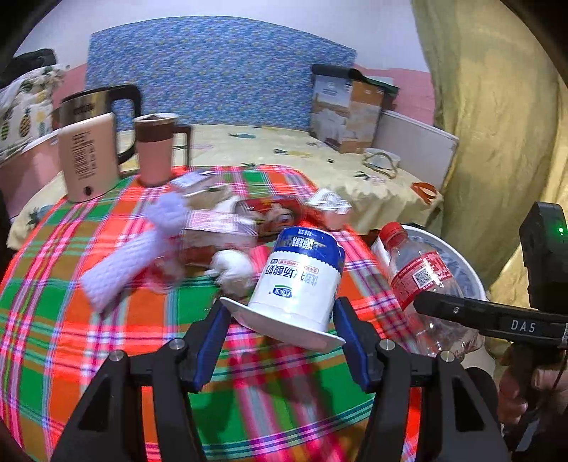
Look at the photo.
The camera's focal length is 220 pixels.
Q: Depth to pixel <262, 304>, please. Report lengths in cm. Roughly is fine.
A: 11 centimeters.
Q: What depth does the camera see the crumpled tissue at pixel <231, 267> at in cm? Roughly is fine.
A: 19 centimeters.
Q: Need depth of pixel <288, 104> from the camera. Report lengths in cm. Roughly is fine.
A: 134 centimeters.
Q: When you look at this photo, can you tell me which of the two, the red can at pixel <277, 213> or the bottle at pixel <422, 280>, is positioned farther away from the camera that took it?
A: The red can.
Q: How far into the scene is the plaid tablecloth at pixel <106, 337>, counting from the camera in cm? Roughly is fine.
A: 14 centimeters.
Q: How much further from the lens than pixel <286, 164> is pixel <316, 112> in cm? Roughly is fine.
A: 54 centimeters.
